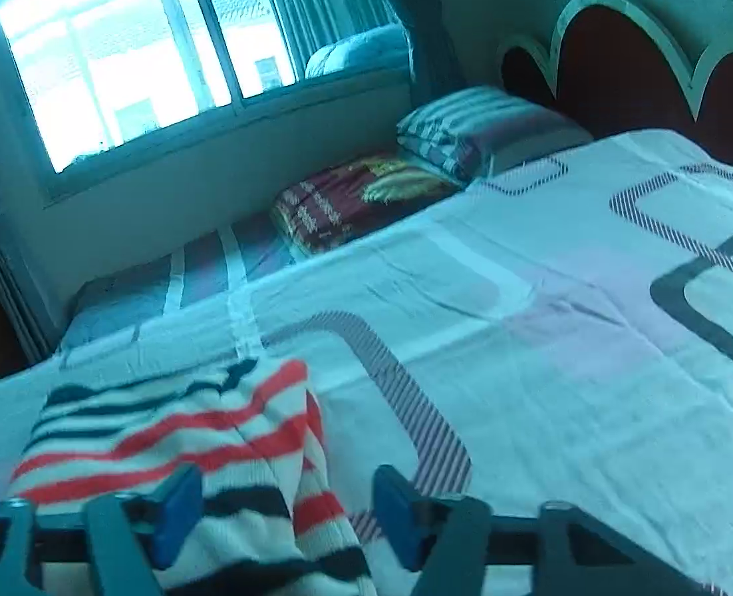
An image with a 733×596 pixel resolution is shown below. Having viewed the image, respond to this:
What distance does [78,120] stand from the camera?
1.707 metres

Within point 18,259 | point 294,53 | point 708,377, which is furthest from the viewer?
point 294,53

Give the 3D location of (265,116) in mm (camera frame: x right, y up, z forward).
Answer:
(-375, 725, 1841)

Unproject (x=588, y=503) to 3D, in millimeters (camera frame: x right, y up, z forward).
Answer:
(117, -98, 218)

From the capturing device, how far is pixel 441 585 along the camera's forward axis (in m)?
0.062

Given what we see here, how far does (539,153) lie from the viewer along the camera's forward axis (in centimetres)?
140.5

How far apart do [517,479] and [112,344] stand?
0.464 meters

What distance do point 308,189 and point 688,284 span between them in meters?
1.328

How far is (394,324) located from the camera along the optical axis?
1.353 ft

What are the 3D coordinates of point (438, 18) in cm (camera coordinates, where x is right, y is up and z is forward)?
(33.9, 117.4, 184.0)

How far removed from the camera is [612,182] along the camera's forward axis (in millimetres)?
547

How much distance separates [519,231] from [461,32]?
5.847 ft

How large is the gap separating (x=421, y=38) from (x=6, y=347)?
2.165 m

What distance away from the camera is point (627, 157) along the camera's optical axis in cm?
59.6

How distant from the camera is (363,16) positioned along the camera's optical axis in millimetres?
2923

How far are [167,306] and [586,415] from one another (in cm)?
128.6

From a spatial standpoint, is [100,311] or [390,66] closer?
[100,311]

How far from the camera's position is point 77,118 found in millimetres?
1704

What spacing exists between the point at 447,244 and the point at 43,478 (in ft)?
1.419

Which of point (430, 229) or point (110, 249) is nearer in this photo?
point (430, 229)

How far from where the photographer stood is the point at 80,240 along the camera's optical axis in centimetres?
170.2

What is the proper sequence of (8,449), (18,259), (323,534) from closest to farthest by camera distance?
1. (323,534)
2. (8,449)
3. (18,259)

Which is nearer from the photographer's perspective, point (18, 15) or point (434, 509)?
point (434, 509)
